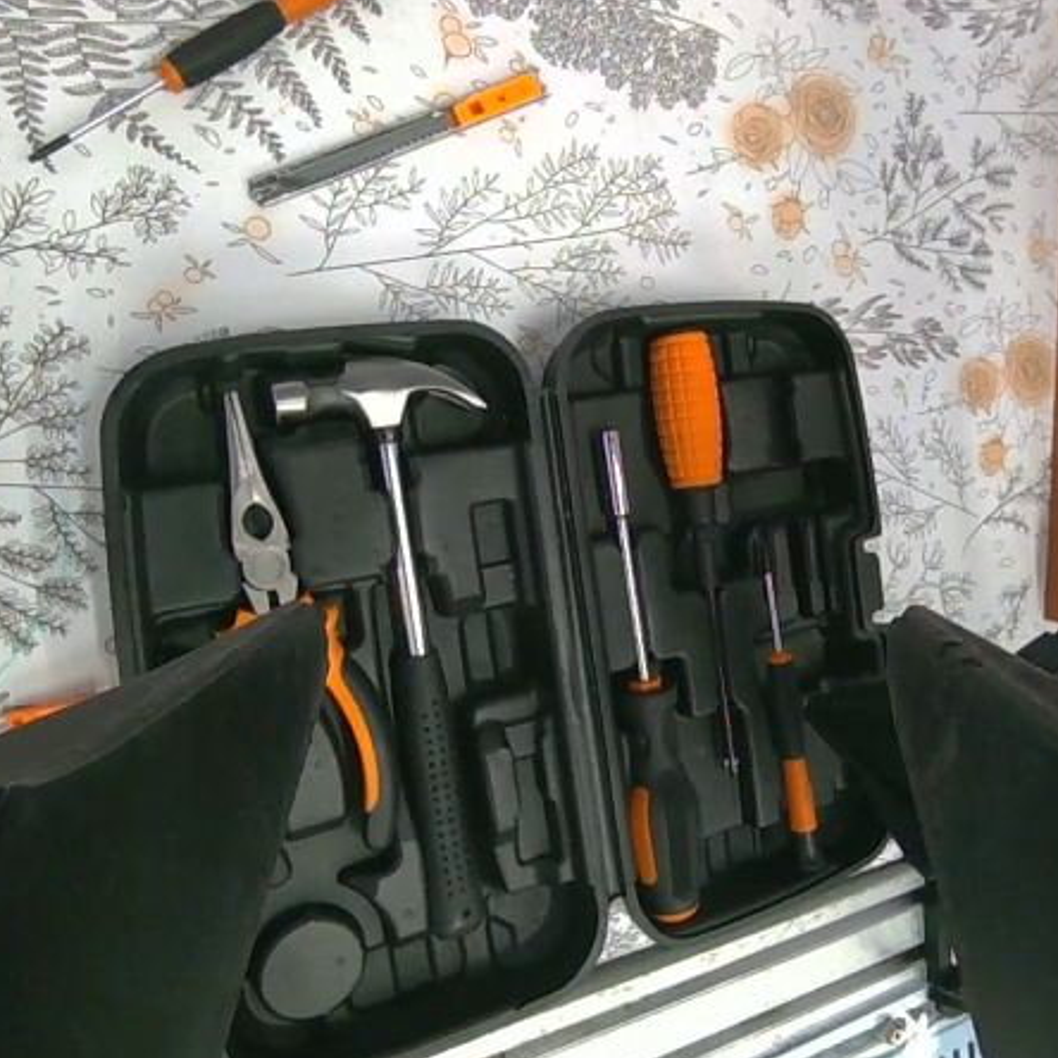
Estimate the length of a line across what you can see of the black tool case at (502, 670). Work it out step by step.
Physical size: about 25.1 cm
Edges: (477, 326), (528, 1005)
Size in the image = sqrt((528 - 477)^2 + (1005 - 326)^2) = 681 px
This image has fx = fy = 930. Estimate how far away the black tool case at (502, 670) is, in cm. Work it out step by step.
Distance = focal length * physical size / size in the image = 930 * 25.1 / 681 = 34.3 cm
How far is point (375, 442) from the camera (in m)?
0.321
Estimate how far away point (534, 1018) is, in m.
0.376
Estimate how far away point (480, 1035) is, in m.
0.333
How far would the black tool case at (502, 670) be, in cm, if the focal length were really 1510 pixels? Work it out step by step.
Distance = focal length * physical size / size in the image = 1510 * 25.1 / 681 = 55.7 cm
